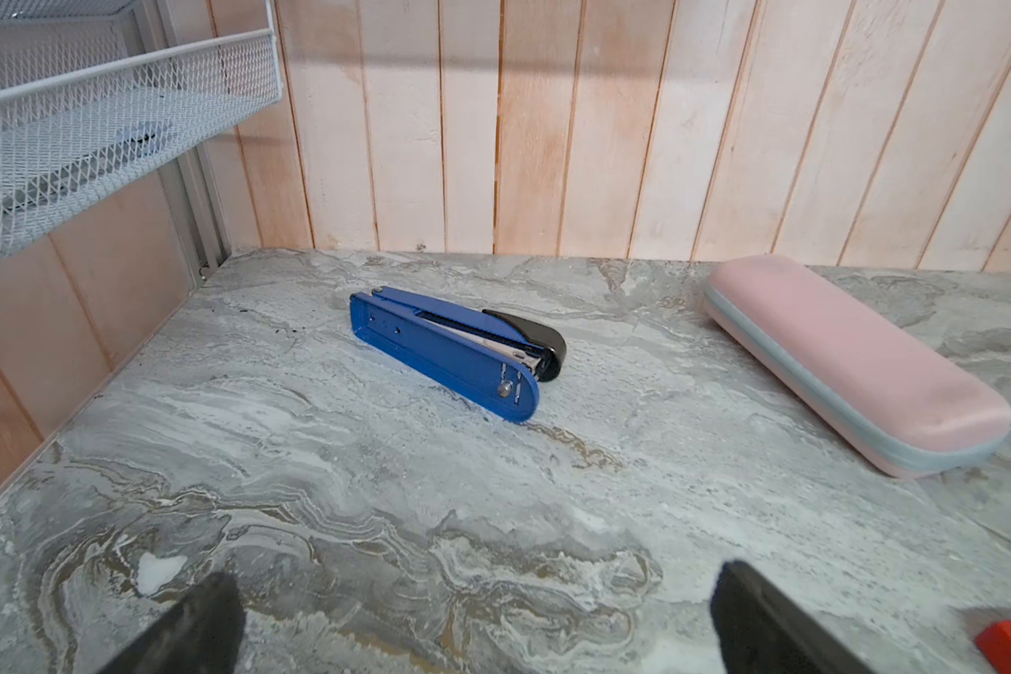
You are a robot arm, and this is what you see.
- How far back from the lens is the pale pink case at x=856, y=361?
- It's about 10.7 inches away.
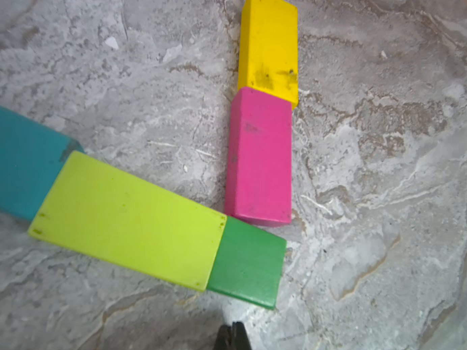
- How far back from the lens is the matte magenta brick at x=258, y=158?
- It's about 4.0 inches away.
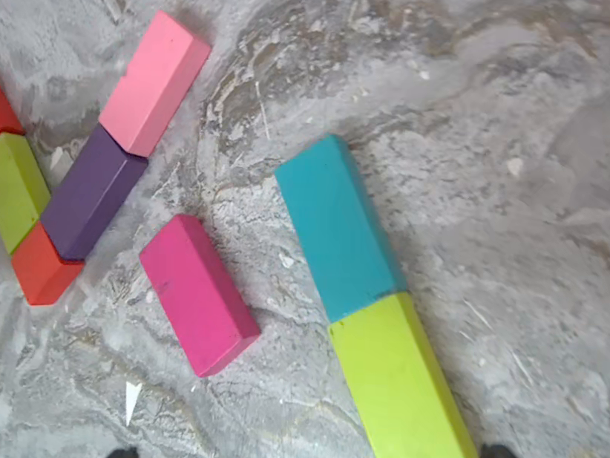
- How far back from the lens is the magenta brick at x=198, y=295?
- It's about 8.3 inches away.
